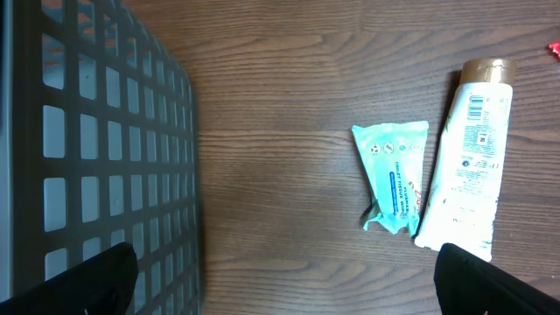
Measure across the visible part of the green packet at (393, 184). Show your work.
Physical size ≈ 12.1 cm
Edge pixels: (390, 124), (397, 232)
Apparent size = √((397 − 390)² + (232 − 124)²) = 108 px
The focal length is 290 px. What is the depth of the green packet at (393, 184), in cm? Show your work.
Depth = focal length × physical size ÷ apparent size = 290 × 12.1 ÷ 108 = 32.5 cm
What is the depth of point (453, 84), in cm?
33.4
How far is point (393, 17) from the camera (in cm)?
34.7
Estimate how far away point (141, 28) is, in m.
0.23
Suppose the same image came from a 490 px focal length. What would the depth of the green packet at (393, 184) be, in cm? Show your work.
Depth = focal length × physical size ÷ apparent size = 490 × 12.1 ÷ 108 = 54.9 cm
